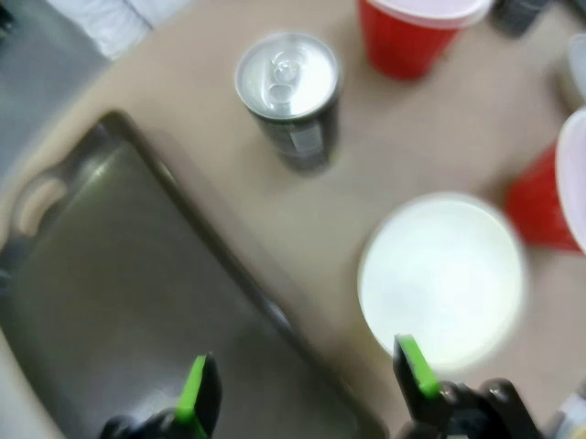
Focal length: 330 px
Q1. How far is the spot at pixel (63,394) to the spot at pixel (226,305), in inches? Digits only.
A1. 7.9

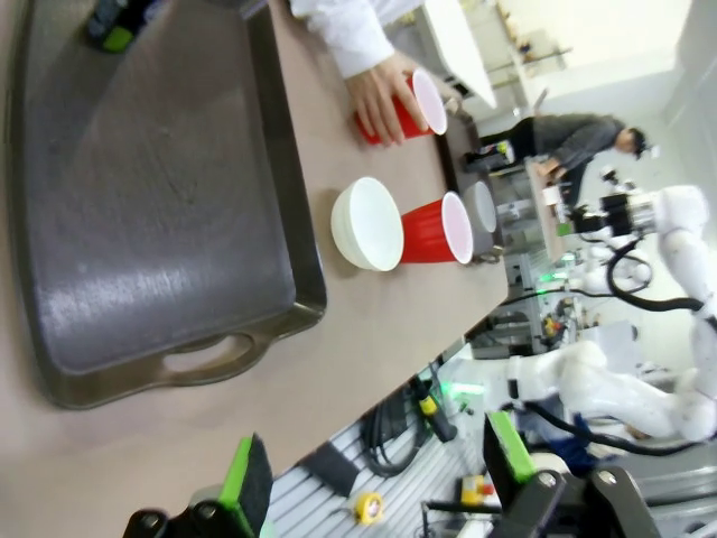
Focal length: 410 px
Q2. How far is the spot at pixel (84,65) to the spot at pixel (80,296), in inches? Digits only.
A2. 7.4

